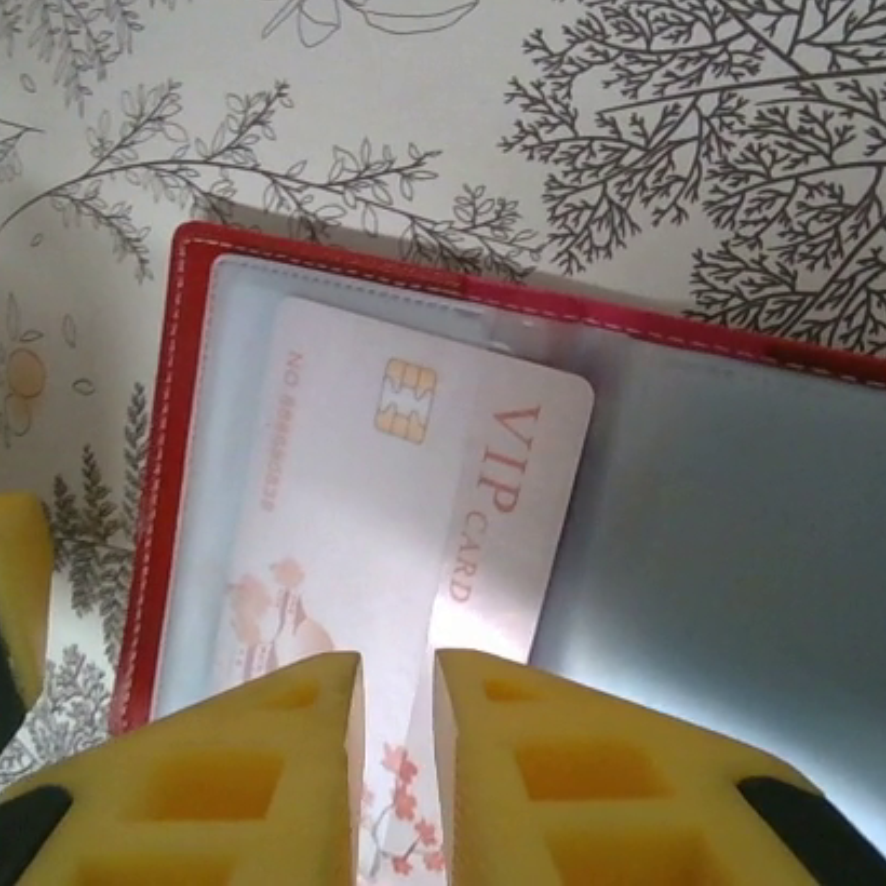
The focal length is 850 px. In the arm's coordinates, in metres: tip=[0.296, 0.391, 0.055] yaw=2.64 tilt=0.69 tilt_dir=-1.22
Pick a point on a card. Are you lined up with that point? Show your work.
Card: pixel (413, 463)
Where the gripper would land if lowered straight down: (525, 607)
Offset right in the image ≈ -0.018 m
Offset up in the image ≈ 0.020 m
Image right, in the arm's axes = (cos(yaw), sin(yaw)) = (cos(2.64), sin(2.64)) = (-0.877, 0.481)
Image up, in the arm's axes = (-sin(yaw), cos(yaw)) = (-0.481, -0.877)
Move = offset right · image right + offset up · image up = -0.018 · (-0.877, 0.481) + 0.020 · (-0.481, -0.877) = (0.006, -0.026) m
Goal = tip + move = (0.296, 0.391) + (0.006, -0.026) = (0.302, 0.365) m
Distance to move = √(0.006² + (-0.026)²) = 0.027 m
Lined up (within 0.02 m)? 0.027 ≥ 0.02, so no
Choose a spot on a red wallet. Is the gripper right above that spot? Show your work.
Red wallet: pixel (817, 556)
Where the gripper would land if lowered straight down: (525, 607)
Offset right in the image ≈ 0.039 m
Offset up in the image ≈ 0.011 m
Image right, in the arm's axes = (cos(yaw), sin(yaw)) = (cos(2.64), sin(2.64)) = (-0.877, 0.481)
Image up, in the arm's axes = (-sin(yaw), cos(yaw)) = (-0.481, -0.877)
Move = offset right · image right + offset up · image up = 0.039 · (-0.877, 0.481) + 0.011 · (-0.481, -0.877) = (-0.039, 0.009) m
Goal = tip + move = (0.296, 0.391) + (-0.039, 0.009) = (0.257, 0.400) m
Distance to move = √((-0.039)² + 0.009²) = 0.040 m
Lined up (within 0.02 m)? 0.040 ≥ 0.02, so no
